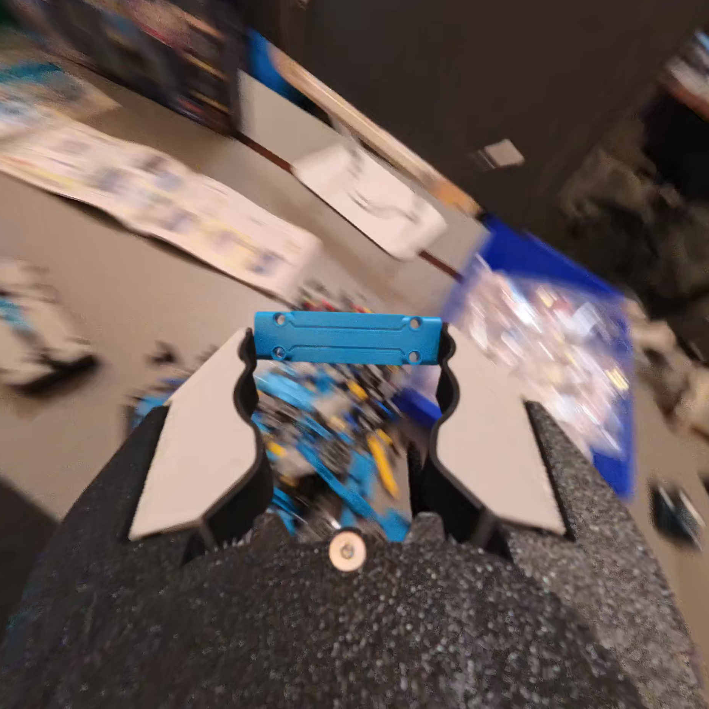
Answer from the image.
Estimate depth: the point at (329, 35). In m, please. 0.349 m from the camera.
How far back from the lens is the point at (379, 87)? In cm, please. It's about 34.6 cm away.
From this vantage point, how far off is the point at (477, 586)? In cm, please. Its depth is about 4.7 cm.
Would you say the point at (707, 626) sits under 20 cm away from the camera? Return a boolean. False
